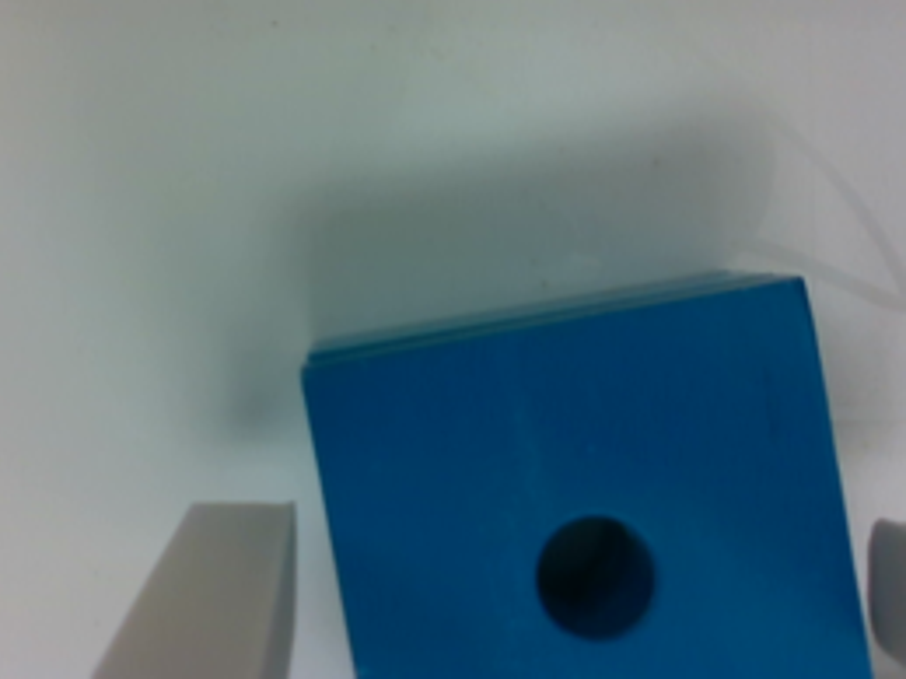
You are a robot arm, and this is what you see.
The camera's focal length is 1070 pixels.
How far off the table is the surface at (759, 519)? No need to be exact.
28 millimeters.
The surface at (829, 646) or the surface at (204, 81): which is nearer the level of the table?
The surface at (204, 81).
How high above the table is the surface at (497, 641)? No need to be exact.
27 millimeters.
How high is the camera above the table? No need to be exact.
172 millimeters.
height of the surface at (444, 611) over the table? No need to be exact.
27 millimeters.
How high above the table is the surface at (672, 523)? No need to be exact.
27 millimeters.
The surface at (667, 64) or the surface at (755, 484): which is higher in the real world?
The surface at (755, 484).
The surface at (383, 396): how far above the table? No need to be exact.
27 millimeters.
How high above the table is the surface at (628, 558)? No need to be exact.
19 millimeters.
